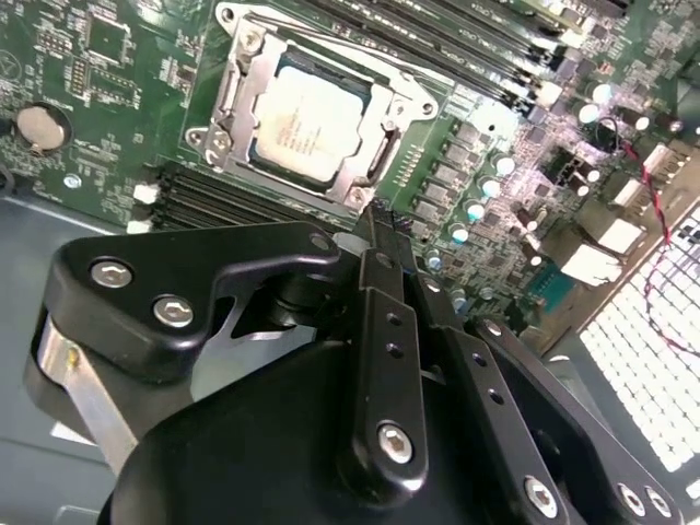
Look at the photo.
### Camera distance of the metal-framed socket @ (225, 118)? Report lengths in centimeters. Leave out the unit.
19.8

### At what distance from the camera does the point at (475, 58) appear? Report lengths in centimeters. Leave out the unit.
18.5

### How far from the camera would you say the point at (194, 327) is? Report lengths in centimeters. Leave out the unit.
7.0

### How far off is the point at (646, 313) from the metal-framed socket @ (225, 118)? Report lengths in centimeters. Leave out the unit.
20.6

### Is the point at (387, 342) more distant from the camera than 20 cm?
No.

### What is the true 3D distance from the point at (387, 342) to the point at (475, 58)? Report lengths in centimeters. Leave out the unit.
15.1

